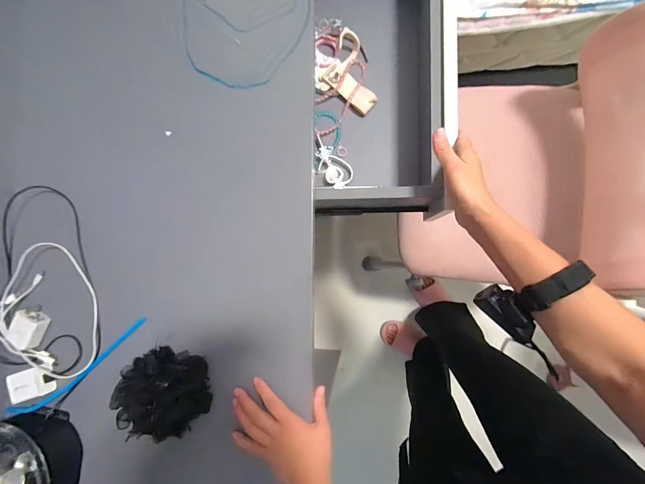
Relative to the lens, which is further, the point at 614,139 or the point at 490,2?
the point at 490,2

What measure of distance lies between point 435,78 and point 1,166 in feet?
2.57

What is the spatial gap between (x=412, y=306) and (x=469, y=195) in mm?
870

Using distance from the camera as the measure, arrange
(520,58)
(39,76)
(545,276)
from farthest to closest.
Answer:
(520,58) → (39,76) → (545,276)

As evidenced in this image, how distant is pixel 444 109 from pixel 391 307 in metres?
0.88

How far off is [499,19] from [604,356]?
754 mm

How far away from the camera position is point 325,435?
0.39 metres

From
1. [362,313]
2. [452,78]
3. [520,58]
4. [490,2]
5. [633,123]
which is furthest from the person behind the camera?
[362,313]

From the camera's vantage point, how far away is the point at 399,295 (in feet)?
3.76

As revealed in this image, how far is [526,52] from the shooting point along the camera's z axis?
2.528 ft

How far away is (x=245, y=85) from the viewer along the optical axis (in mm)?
442

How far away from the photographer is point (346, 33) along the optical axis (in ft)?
1.67

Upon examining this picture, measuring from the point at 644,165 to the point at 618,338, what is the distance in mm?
426

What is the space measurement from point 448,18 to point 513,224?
1.045 ft

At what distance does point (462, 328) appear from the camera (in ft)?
2.12

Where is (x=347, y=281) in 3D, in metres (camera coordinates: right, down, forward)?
(0.105, 0.165, 1.182)

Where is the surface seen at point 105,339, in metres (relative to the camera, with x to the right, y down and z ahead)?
(-0.347, 0.156, 0.455)

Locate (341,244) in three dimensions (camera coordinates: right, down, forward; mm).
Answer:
(78, 9, 1168)

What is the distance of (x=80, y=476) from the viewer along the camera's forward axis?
17.63 inches

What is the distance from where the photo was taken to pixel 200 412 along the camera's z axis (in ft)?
1.33

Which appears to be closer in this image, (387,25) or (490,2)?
(387,25)

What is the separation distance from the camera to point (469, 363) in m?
0.61
